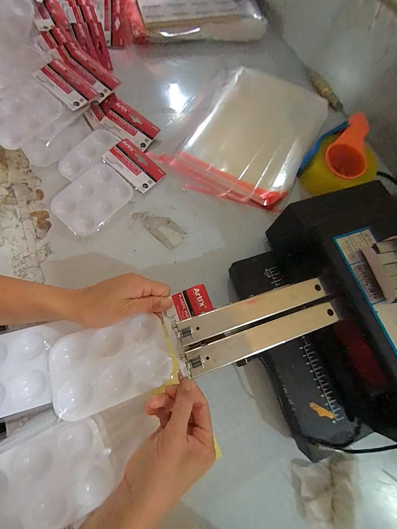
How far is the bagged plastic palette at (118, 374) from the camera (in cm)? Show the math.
Endpoints: (50, 382), (169, 345)
Real size ~ 13.8 cm
Size in pixels = sqrt((169 - 50)**2 + (382 - 345)**2) = 125 px
Focal length ~ 210 px
Depth = focal length * real size / size in pixels = 210 * 13.8 / 125 = 23.2 cm
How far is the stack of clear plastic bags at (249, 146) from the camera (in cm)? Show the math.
Endpoints: (269, 74), (208, 194)
Real size ~ 27.9 cm
Size in pixels = sqrt((269 - 208)**2 + (194 - 74)**2) = 135 px
Depth = focal length * real size / size in pixels = 210 * 27.9 / 135 = 43.4 cm
